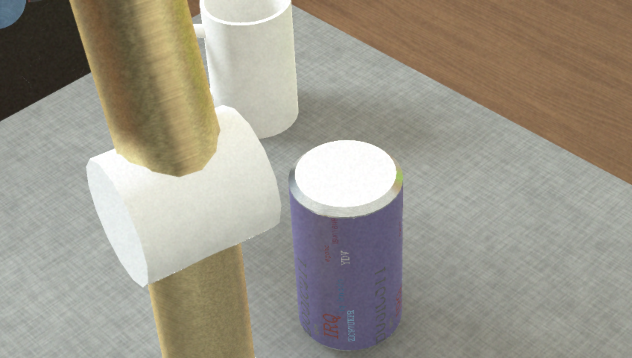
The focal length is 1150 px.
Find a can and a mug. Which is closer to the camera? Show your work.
Can: at (347, 243), depth ≈ 64.8 cm
Mug: at (252, 60), depth ≈ 82.8 cm
Depths: 64.8 < 82.8
Answer: can
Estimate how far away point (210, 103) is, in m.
0.52
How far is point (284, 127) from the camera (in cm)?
88.0
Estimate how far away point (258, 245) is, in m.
0.79
